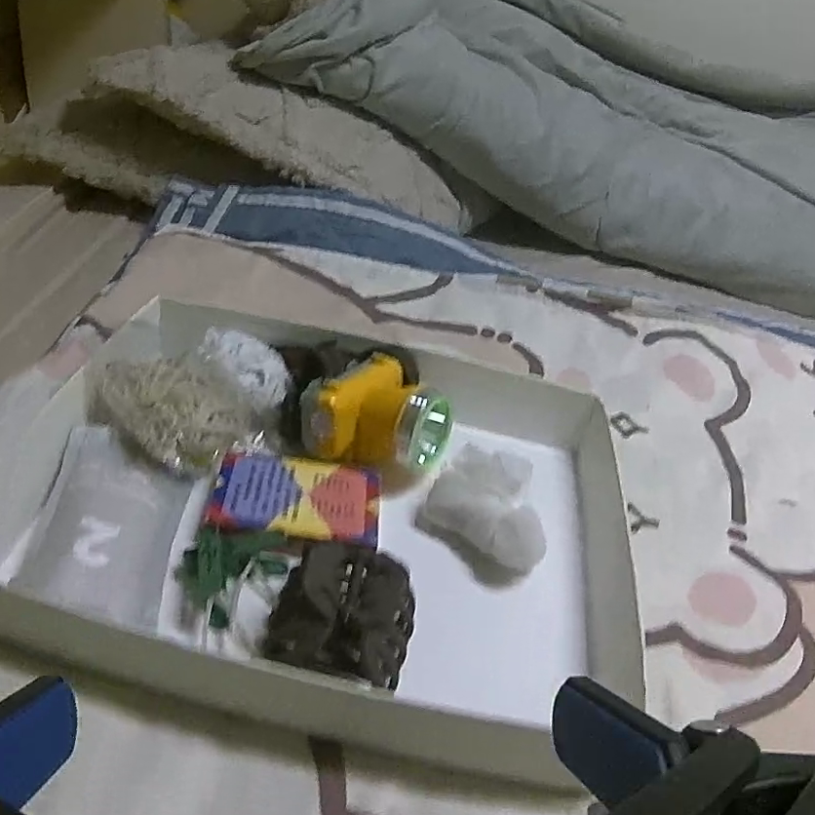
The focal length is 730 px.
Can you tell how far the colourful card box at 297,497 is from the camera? Around 387 millimetres.
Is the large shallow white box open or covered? Open at the top
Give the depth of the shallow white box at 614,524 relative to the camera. Around 375 millimetres.
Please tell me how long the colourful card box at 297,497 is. Around 88 millimetres.
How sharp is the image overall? The image is rather soft and grainy, with fine details and small print blurred.
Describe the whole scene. A shallow white box holding assorted small items, including a yellow lamp, a colourful card box and some crumpled white material, sits on a cloth with a cartoon animal design. Rumpled grey-green bedding and a fluffy beige fabric lie behind it. Dark blue-faced gripper fingers show at the bottom corners.
